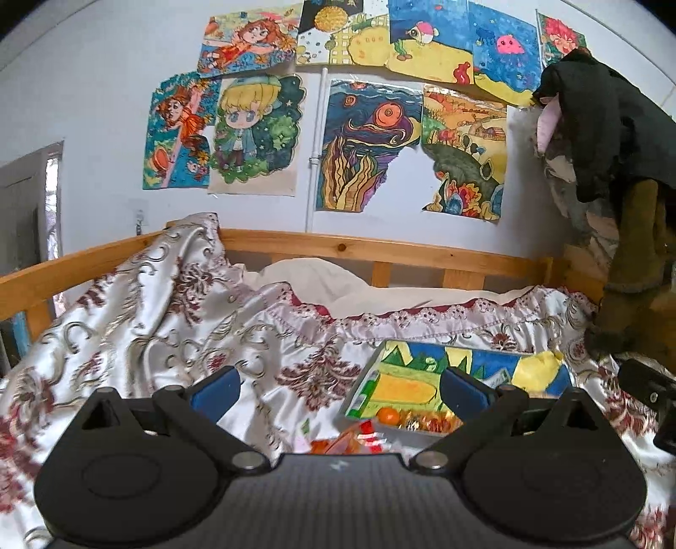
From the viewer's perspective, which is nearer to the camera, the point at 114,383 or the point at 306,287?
the point at 114,383

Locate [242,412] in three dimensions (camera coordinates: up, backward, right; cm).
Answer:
(-14.8, -35.8, -12.2)

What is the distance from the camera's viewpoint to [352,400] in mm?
447

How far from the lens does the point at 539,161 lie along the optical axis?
73.5cm

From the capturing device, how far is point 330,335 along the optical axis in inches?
25.20

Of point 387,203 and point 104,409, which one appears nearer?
point 104,409

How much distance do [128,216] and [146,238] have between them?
361 mm

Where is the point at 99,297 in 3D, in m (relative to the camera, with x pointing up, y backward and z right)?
(-0.007, -0.394, -0.388)

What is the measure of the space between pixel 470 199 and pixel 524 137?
0.911 feet

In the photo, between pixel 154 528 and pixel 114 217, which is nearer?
pixel 154 528

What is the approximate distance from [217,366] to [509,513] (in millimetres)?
483

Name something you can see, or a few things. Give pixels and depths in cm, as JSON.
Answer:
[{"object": "white pillow", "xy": [321, 279], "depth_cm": 75.1}, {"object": "bedspread", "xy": [148, 338], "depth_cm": 38.8}, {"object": "small orange ball", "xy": [389, 416], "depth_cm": 40.1}, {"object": "wooden bed rail", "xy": [380, 249], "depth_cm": 77.9}, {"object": "colourful drawing", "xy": [408, 388], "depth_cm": 49.7}]

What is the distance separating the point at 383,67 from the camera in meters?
0.69

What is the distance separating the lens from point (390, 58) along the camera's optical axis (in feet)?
2.22

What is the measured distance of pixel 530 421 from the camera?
0.08 m

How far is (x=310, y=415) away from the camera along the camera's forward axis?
420 millimetres

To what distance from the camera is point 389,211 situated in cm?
81.1

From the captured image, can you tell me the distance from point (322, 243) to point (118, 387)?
1.915ft
